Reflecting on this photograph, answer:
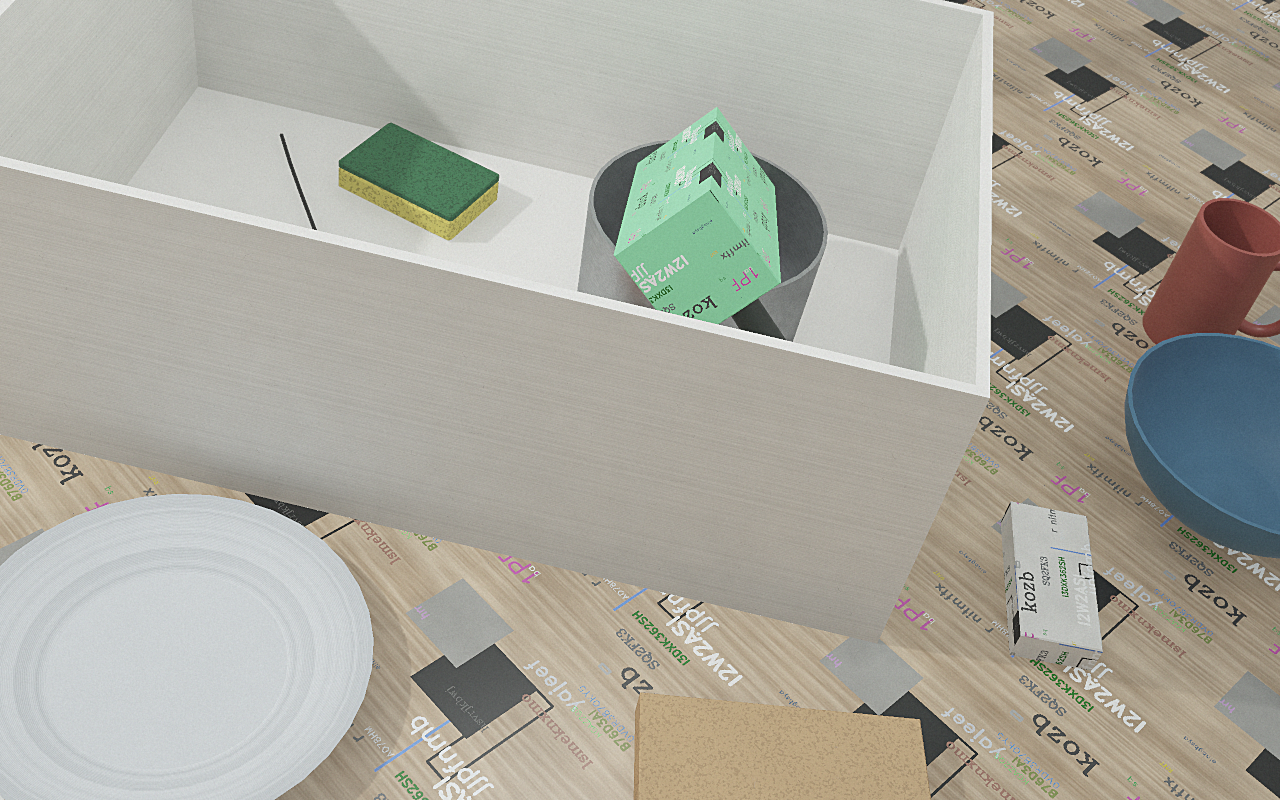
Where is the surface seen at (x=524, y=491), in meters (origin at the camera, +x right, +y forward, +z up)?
(-0.069, 0.875, -0.054)

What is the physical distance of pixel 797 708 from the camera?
848 millimetres

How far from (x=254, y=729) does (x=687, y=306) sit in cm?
34.4

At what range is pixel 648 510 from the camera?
34.12 inches

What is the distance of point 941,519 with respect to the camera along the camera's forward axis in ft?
3.268

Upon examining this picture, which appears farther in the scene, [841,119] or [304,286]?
[841,119]

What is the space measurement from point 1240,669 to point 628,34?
24.17 inches

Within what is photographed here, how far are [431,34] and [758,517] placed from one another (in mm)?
499

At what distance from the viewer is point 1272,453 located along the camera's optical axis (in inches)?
42.41

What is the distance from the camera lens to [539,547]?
908 mm

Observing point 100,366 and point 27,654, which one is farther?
point 100,366

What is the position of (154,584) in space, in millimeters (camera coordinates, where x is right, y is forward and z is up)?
(-284, 860, -108)

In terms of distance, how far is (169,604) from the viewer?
2.796 ft

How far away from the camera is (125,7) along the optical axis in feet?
3.374

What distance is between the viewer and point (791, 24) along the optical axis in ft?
3.508

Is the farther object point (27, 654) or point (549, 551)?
point (549, 551)

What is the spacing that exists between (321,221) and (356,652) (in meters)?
0.399
